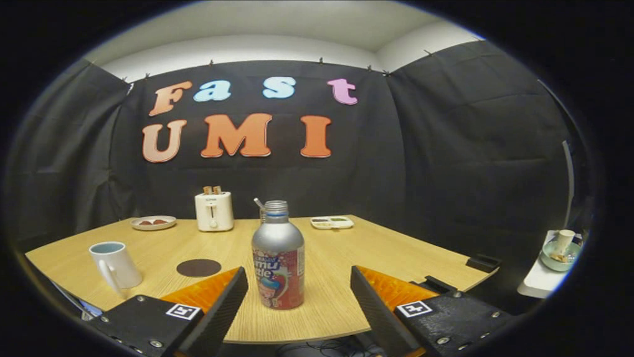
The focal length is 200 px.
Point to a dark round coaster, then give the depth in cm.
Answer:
(199, 268), 34.5 cm

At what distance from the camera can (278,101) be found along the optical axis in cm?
98.6

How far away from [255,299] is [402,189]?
1015mm

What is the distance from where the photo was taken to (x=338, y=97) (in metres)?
1.077

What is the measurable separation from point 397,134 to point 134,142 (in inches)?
56.34

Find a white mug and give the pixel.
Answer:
[115, 265]

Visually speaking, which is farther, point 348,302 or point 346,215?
point 346,215

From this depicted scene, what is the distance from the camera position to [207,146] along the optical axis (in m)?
0.890

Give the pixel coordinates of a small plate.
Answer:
(152, 222)

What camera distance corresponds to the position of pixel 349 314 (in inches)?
8.80

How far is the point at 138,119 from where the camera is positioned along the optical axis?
0.725 meters

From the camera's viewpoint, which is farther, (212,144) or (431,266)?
(212,144)

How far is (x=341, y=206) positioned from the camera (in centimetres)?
107.1

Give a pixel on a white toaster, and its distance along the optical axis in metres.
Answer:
(213, 211), 0.644 metres

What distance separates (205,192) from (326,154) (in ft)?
2.044

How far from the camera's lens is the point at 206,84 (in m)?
0.872

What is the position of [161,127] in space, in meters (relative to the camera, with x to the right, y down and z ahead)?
(-0.779, -0.334, 0.799)

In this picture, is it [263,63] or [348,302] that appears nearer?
[348,302]

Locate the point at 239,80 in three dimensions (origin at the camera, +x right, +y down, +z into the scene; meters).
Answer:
(-0.391, -0.624, 0.926)

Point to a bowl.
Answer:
(560, 255)

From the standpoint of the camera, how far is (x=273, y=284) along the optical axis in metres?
0.225

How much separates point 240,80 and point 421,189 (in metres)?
1.168

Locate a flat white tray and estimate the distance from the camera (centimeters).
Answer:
(331, 222), 78.4 centimeters
